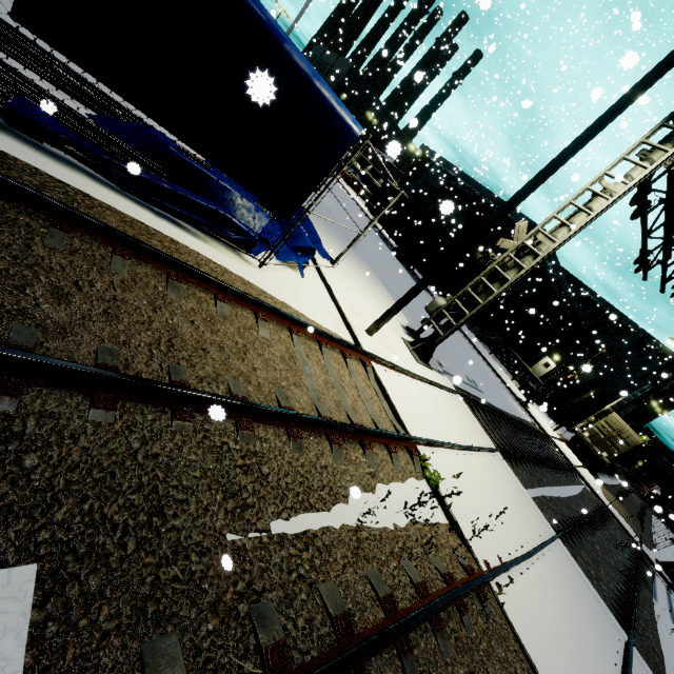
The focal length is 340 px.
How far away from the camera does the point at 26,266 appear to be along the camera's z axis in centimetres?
297

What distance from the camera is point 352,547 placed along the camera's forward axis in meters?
3.62

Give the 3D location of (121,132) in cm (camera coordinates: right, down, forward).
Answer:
(-389, -370, 609)

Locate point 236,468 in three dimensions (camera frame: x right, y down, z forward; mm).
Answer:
(-949, 1237, 3180)

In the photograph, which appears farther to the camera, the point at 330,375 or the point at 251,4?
the point at 330,375

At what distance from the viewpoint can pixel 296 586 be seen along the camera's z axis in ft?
9.31

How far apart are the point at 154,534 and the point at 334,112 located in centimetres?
580

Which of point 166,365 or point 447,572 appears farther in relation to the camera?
point 447,572

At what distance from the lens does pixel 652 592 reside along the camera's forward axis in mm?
13742

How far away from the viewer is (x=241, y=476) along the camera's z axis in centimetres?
317

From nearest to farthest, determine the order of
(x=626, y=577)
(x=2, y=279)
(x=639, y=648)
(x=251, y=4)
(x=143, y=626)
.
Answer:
1. (x=143, y=626)
2. (x=2, y=279)
3. (x=251, y=4)
4. (x=639, y=648)
5. (x=626, y=577)

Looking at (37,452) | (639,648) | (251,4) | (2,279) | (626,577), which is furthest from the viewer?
(626,577)

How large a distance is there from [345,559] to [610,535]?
18.0 m

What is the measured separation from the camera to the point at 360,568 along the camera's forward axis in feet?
11.4

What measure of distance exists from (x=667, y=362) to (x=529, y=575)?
84.1 ft

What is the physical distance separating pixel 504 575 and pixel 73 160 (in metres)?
9.03

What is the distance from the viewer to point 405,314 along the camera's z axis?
52.9 feet

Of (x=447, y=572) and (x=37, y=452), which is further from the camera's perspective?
(x=447, y=572)

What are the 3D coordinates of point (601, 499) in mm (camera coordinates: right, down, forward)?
(15449, 9490, 19656)

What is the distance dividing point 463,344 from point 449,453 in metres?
18.6

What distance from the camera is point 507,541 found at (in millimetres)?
6281

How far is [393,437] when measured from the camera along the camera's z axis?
5629 millimetres

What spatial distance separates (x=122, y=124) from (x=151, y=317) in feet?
16.1
